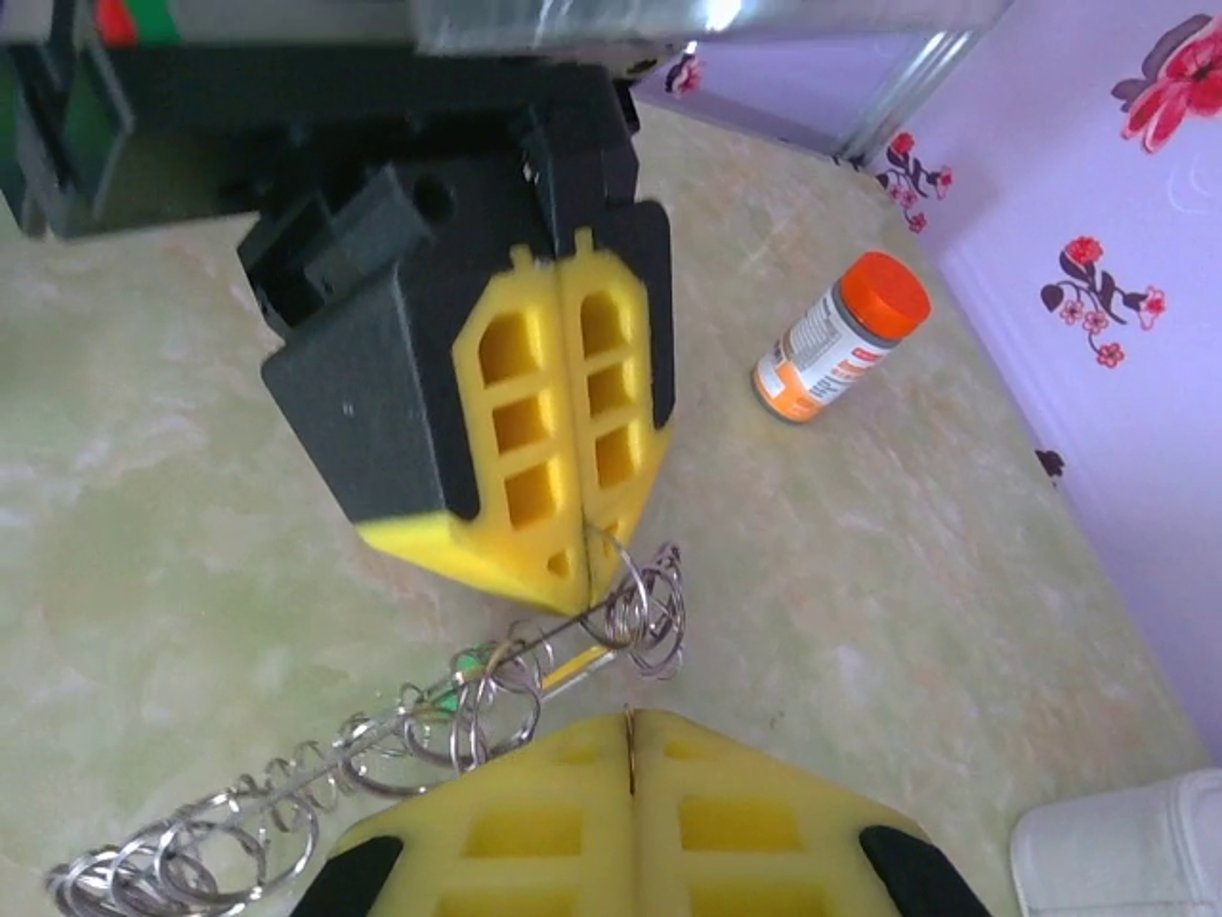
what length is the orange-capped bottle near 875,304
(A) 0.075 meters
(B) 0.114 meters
B

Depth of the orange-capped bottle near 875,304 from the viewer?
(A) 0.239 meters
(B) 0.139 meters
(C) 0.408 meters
C

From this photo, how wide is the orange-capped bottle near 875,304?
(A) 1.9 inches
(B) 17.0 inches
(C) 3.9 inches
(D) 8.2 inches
A

